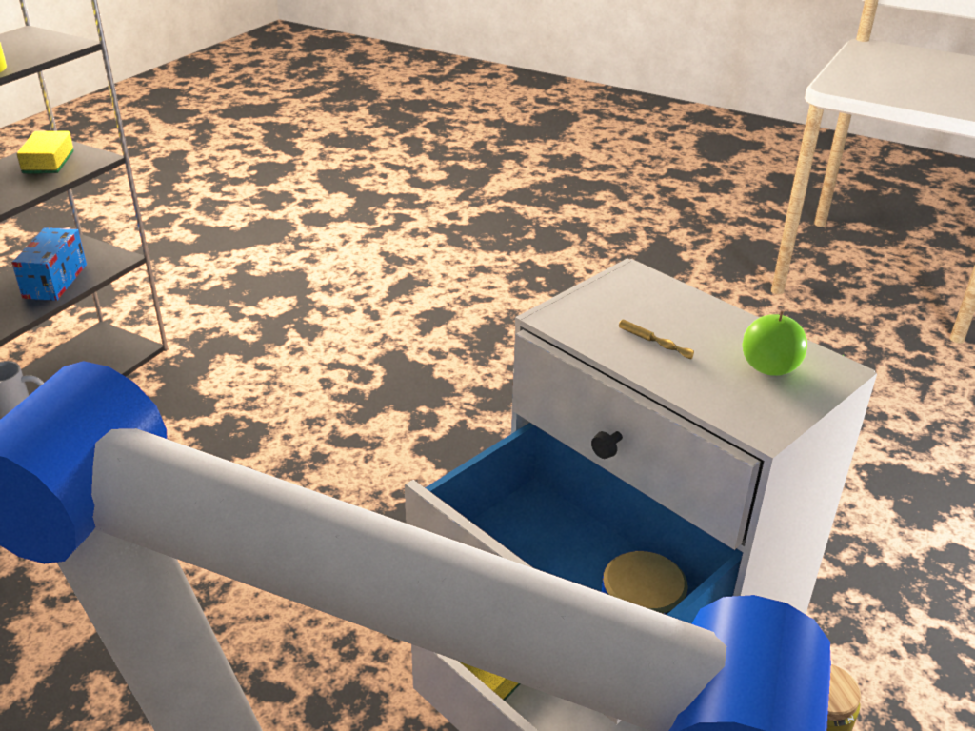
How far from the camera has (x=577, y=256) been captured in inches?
92.56

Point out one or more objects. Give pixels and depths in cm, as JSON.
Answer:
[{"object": "can", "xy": [646, 581], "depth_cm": 100.8}]

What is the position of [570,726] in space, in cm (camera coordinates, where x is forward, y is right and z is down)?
(117.1, 9.8, 42.3)

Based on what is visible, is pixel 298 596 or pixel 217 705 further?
pixel 217 705

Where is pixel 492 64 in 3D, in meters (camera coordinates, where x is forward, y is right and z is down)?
(3.459, 0.018, -1.043)

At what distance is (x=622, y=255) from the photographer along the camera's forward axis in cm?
235.8

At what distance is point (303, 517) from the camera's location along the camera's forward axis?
70.6cm

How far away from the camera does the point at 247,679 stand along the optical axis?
4.483 ft

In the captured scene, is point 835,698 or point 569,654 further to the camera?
point 835,698

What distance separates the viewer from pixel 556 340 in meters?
1.021

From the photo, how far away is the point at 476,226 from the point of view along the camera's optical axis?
2.469 meters

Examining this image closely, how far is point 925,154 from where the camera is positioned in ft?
9.433

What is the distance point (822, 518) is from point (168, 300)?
1.550 metres

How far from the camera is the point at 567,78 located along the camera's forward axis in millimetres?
3352

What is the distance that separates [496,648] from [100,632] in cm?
33.4

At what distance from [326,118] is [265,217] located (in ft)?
2.175

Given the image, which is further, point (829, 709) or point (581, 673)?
point (829, 709)

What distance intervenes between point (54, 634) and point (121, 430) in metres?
0.840
